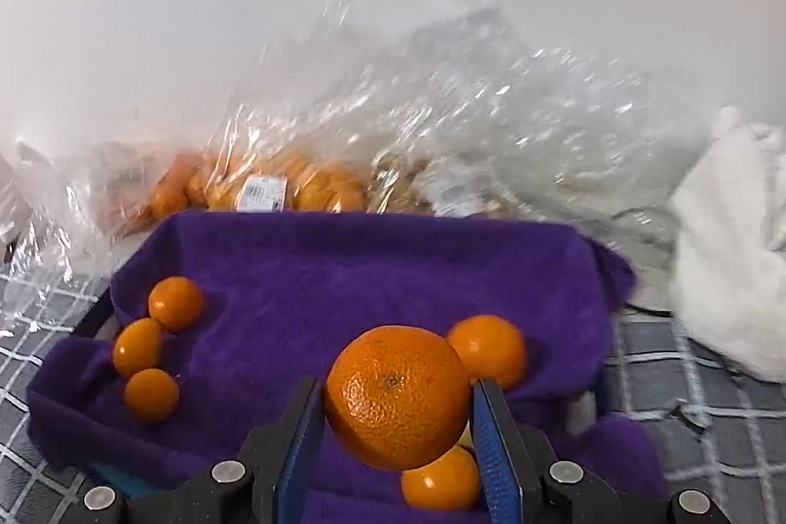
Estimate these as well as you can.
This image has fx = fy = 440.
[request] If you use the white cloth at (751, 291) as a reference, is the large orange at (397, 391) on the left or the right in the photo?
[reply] left
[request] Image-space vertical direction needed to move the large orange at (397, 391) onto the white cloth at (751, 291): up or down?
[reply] up
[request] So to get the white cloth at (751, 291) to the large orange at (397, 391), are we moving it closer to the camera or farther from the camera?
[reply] closer
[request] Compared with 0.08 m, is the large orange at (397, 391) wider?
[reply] No
